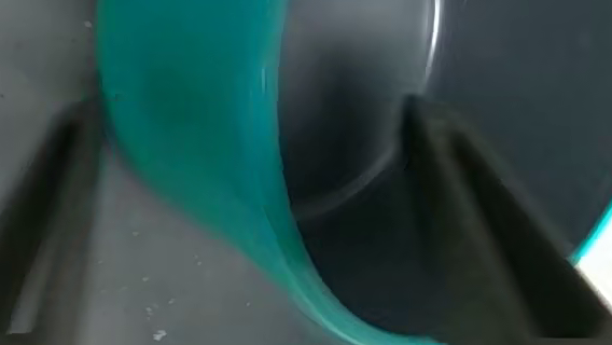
**What's the camera depth reading for the surface at column 327, row 105 (inches)? Round it.**
7

**The surface at column 514, row 108 or the surface at column 12, row 98, farther from camera?**
surface at column 514, row 108

**Find the distance between the surface at column 478, row 32 and the camera. Give it in inches. Round it.**
7

